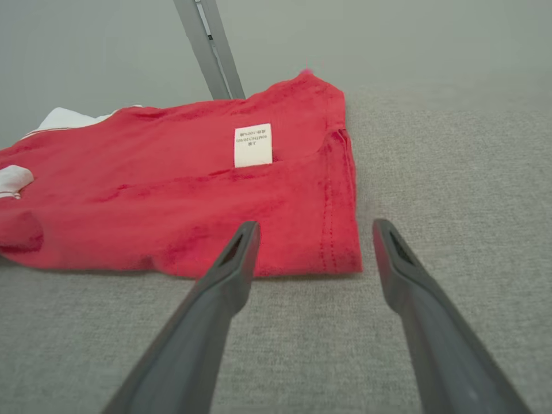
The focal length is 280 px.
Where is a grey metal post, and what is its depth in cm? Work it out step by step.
Location: (205, 48)
Opposite edges: (194, 53), (228, 42)
Size in the image = √((228 − 194)² + (53 − 42)²) = 36 px
Actual size ≈ 7.8 cm
Depth = focal length × actual size ÷ size in the image = 280 × 7.8 ÷ 36 = 60.7 cm
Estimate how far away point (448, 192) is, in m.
0.172
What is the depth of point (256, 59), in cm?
60.0
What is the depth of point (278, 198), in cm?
17.0
